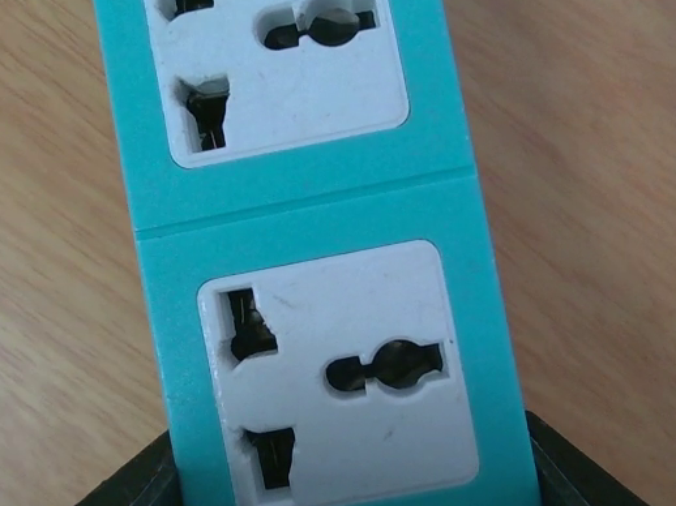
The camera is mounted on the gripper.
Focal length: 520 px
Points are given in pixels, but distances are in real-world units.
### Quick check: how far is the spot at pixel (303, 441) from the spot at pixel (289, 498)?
0.8 cm

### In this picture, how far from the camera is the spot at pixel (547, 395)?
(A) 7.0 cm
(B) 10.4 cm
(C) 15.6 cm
(B) 10.4 cm

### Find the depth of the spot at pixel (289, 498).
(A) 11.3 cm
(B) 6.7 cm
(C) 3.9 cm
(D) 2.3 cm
(B) 6.7 cm

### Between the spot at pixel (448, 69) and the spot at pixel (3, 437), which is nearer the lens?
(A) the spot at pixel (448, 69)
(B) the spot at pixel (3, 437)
(A) the spot at pixel (448, 69)

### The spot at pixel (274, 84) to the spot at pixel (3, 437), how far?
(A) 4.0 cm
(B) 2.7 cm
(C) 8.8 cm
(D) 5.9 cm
(C) 8.8 cm

